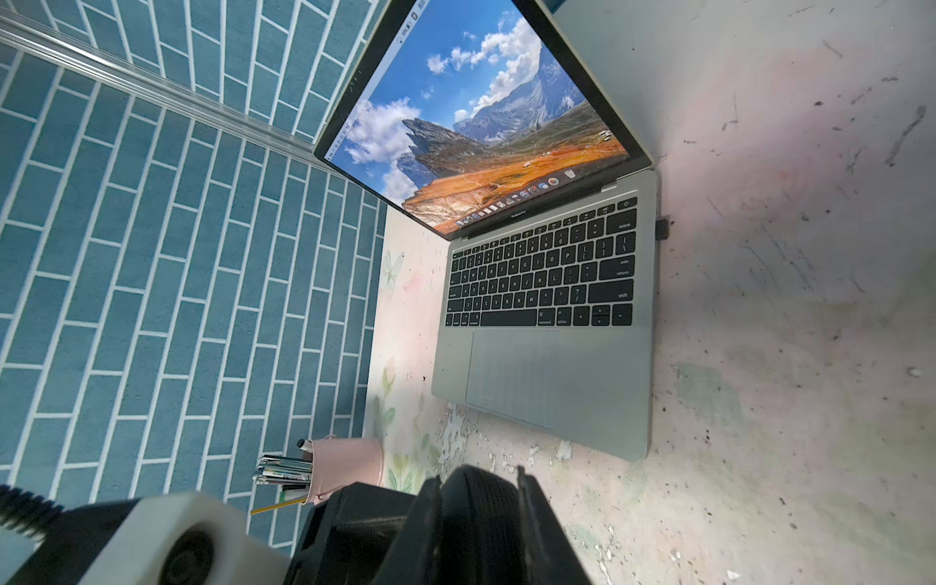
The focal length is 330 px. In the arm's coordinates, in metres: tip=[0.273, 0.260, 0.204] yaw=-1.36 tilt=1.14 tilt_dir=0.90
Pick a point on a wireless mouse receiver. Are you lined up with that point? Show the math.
Wireless mouse receiver: at (662, 227)
Where the gripper would land if lowered vertically: (728, 455)
Error right in the picture ≈ -0.011 m
Error up in the picture ≈ 0.153 m
Picture right, in the arm's axes = (cos(yaw), sin(yaw)) = (cos(-1.36), sin(-1.36)) = (0.209, -0.978)
Picture up, in the arm's axes = (-sin(yaw), cos(yaw)) = (0.978, 0.209)
Move = error right · picture right + error up · picture up = -0.011 · (0.209, -0.978) + 0.153 · (0.978, 0.209) = (0.147, 0.043) m
Goal = tip + move = (0.273, 0.260) + (0.147, 0.043) = (0.420, 0.303) m
Distance to move = √(0.147² + 0.043²) = 0.153 m
Lined up (within 0.02 m)? 0.153 ≥ 0.02, so no
